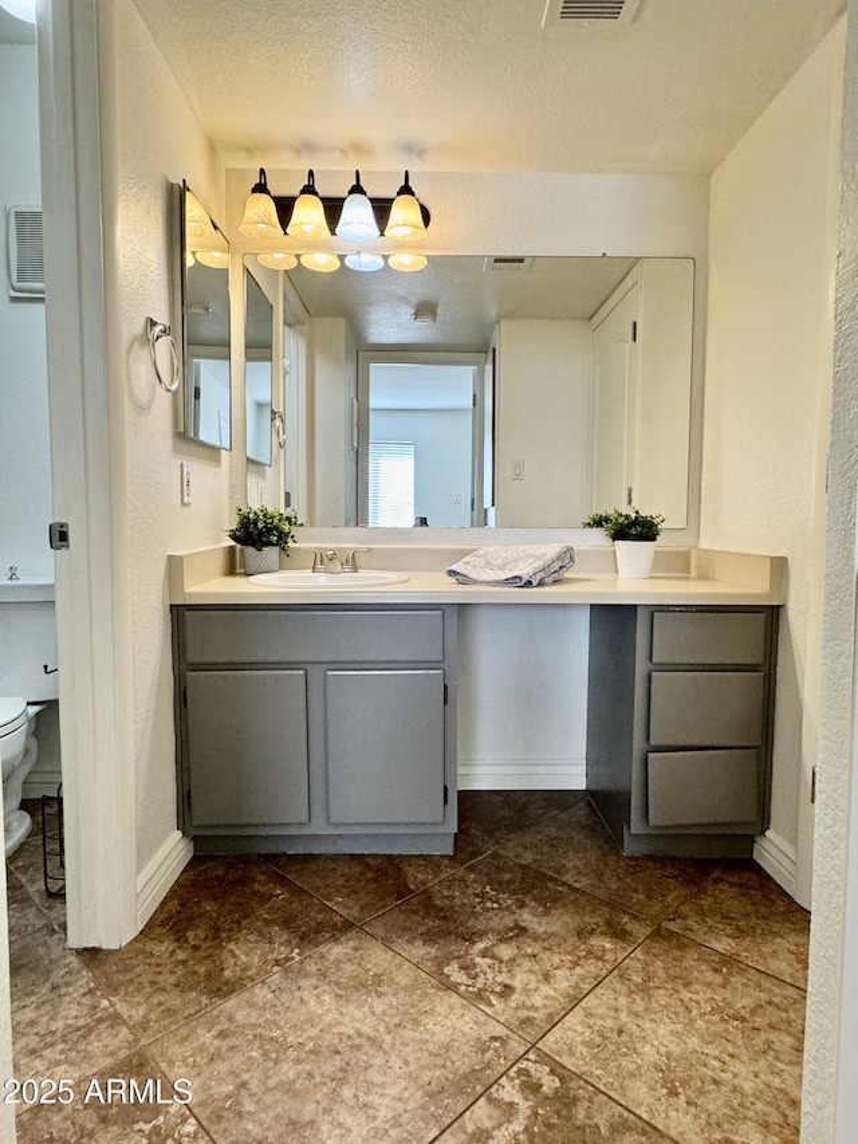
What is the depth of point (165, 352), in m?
1.600
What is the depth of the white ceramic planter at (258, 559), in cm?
212.1
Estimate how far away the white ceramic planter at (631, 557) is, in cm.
213.3
